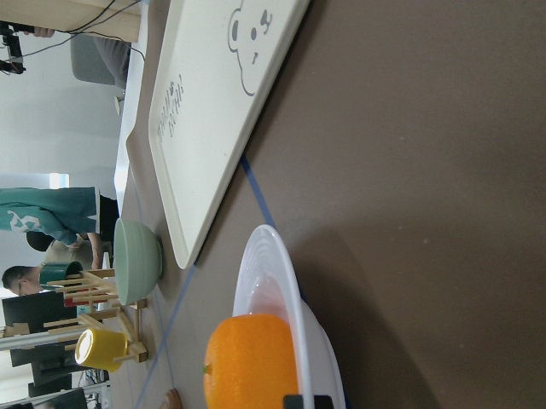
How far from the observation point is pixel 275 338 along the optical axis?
0.206 meters

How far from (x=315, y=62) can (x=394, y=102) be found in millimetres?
76

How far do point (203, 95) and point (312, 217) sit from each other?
23.4cm

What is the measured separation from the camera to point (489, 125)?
15.2 cm

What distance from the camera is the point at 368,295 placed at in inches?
8.35

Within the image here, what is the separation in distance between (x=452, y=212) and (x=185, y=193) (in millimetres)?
373

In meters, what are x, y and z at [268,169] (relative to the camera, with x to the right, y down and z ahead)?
(-0.004, -0.027, 0.306)

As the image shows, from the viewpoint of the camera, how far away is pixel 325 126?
0.794ft

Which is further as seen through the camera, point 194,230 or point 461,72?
point 194,230

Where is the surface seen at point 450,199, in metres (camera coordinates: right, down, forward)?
(0.076, -0.001, 0.167)

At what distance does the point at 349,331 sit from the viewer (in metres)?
0.227

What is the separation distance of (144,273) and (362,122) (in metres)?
0.454

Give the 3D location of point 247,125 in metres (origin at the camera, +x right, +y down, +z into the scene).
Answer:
(-0.020, -0.061, 0.312)

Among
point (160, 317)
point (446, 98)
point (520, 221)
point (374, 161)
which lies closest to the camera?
point (520, 221)

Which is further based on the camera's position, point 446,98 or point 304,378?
point 446,98

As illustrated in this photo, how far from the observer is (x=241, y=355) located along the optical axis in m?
0.199

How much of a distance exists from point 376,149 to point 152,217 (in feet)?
1.741

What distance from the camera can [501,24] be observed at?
0.480 feet

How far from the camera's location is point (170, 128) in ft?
1.788

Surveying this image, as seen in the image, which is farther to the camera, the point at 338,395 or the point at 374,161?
the point at 374,161

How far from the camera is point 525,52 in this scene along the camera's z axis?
5.49 inches

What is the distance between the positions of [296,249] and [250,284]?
42mm

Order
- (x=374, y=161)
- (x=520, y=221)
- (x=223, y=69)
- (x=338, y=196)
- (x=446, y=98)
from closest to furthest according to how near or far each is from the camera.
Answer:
(x=520, y=221), (x=446, y=98), (x=374, y=161), (x=338, y=196), (x=223, y=69)
